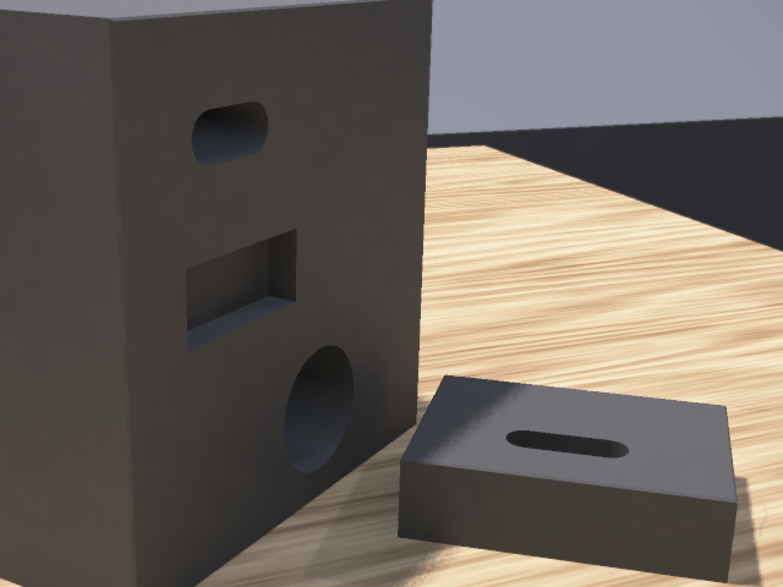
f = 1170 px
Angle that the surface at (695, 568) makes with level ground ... 90°
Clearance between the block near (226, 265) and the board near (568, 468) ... 1 cm
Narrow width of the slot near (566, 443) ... 1 cm
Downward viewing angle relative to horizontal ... 17°
